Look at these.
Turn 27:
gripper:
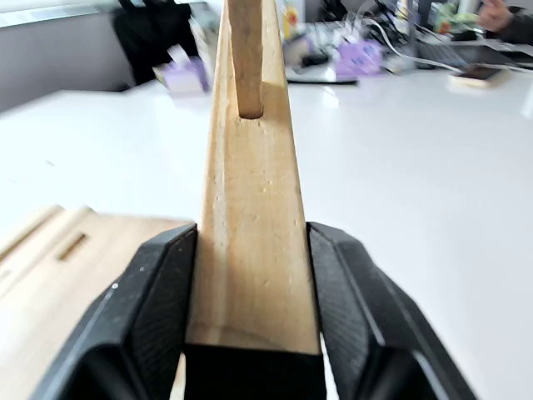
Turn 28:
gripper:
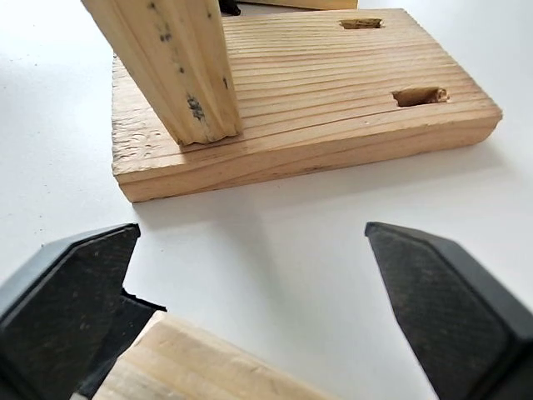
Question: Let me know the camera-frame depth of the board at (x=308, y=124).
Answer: 141 mm

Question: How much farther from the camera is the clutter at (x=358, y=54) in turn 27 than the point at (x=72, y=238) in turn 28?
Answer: 520 mm

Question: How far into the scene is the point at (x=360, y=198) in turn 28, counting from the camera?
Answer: 152 mm

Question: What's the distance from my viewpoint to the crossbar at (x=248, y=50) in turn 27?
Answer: 96 mm

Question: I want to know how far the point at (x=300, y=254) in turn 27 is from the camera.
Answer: 85 mm

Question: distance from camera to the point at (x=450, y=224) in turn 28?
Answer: 147 mm

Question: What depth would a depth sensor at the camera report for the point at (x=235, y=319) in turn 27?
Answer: 75 mm

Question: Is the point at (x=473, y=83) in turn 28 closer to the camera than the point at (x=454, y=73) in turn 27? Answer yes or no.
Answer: yes

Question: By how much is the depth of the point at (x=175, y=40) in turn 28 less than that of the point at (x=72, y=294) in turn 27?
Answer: 74 mm

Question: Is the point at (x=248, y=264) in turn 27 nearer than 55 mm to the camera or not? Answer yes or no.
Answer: no

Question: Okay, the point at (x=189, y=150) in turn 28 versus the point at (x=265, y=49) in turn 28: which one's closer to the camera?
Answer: the point at (x=189, y=150) in turn 28

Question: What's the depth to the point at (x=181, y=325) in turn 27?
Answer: 73 mm

